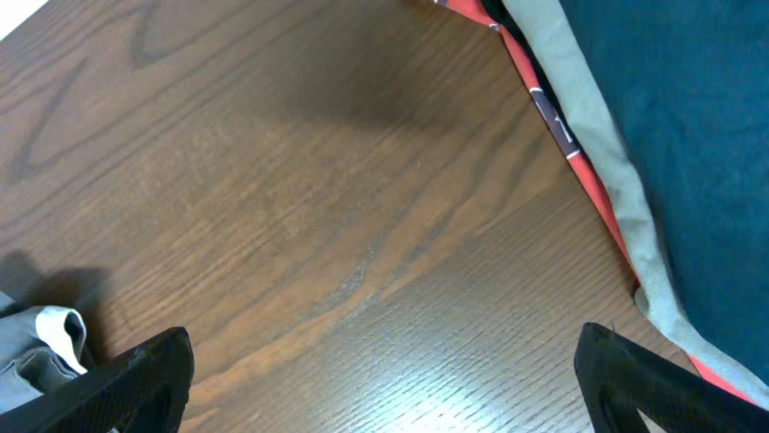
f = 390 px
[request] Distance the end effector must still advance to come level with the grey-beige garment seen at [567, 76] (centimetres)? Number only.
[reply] 14.9
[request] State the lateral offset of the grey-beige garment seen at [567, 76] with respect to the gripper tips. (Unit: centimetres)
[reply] right 9.9
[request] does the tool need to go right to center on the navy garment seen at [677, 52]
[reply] Yes
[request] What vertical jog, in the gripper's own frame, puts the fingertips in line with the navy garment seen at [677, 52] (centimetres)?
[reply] up 6.5
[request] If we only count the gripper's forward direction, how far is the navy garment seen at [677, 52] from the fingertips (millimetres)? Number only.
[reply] 135
